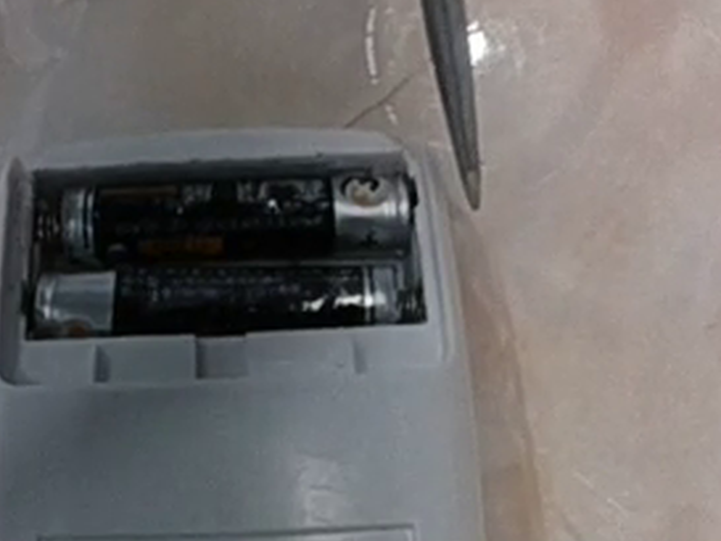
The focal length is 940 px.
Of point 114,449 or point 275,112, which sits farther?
point 275,112

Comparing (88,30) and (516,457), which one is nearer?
(516,457)

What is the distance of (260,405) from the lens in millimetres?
97

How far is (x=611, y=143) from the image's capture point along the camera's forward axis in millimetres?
116

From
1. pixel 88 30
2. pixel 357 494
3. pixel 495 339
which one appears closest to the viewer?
pixel 357 494

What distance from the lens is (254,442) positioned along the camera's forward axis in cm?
9.5

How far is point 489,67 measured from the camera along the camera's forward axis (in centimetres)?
12.4

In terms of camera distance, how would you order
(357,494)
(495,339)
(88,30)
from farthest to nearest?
1. (88,30)
2. (495,339)
3. (357,494)

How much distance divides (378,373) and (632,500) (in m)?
0.03

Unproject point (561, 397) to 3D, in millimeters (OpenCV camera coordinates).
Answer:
(24, 15, 110)

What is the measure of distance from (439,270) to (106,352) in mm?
38

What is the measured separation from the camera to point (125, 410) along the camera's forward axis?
9.5cm

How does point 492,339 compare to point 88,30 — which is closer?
point 492,339

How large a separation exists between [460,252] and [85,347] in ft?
0.16

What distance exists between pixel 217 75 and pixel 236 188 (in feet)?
0.12

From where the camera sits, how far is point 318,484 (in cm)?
9.3

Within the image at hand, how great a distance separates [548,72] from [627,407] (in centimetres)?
4.5

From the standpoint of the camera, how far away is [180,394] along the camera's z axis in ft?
0.32

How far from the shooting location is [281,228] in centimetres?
11.0

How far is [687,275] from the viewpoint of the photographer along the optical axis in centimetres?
10.8

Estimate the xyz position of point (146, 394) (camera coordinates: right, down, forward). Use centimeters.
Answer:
(-2.2, 1.3, 9.6)

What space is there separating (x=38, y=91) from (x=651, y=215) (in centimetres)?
10.3

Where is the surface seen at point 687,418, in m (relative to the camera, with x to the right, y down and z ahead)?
(0.038, 0.017, 0.104)
